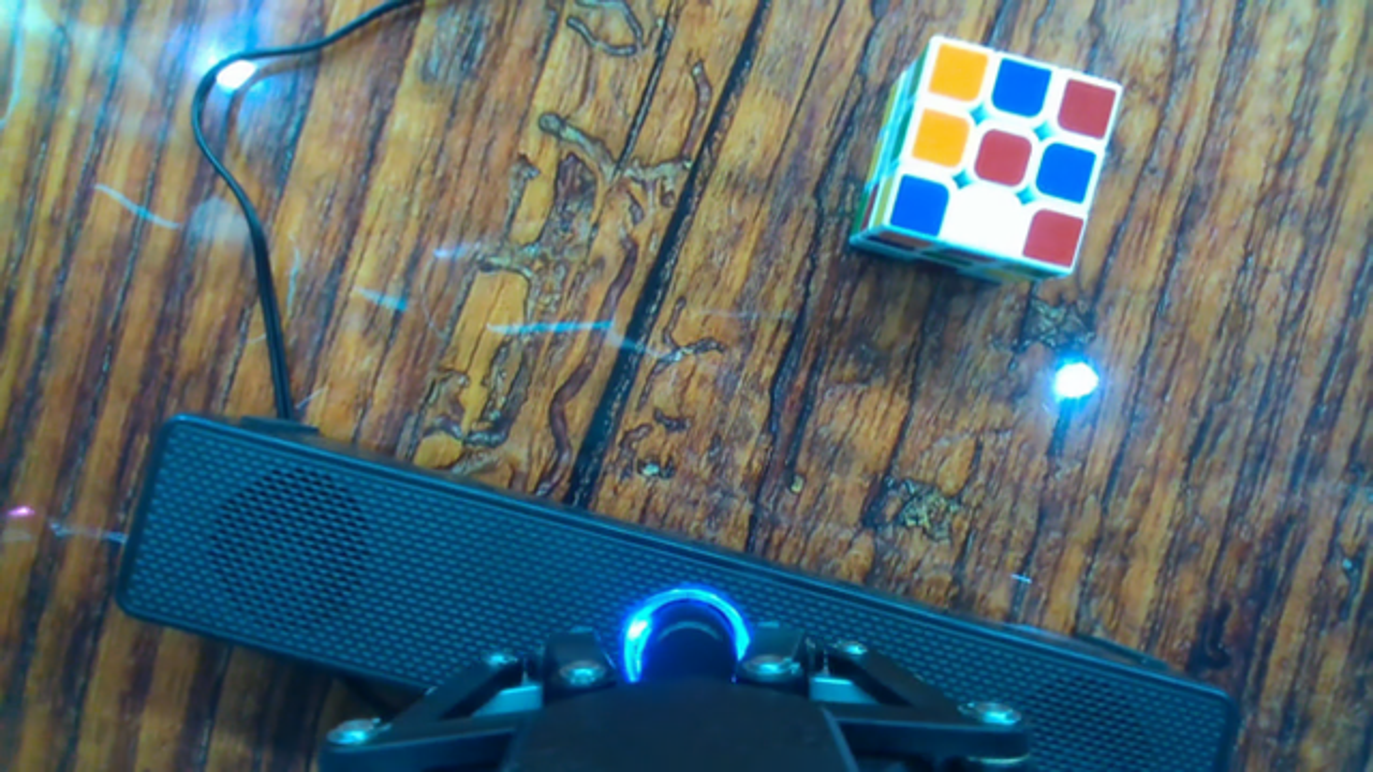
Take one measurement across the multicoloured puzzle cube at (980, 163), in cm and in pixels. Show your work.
Real size ~ 6.4 cm
Opposite edges: (880, 136), (1093, 194)
Apparent size = sqrt((1093 - 880)**2 + (194 - 136)**2) = 221 px
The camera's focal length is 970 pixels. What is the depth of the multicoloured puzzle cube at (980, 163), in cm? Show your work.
Depth = focal length * real size / apparent size = 970 * 6.4 / 221 = 28.1 cm
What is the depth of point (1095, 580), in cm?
33.4
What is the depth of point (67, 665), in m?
0.333
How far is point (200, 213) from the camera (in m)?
0.328
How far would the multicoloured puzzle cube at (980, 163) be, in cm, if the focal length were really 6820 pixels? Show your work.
Depth = focal length * real size / apparent size = 6820 * 6.4 / 221 = 197.5 cm
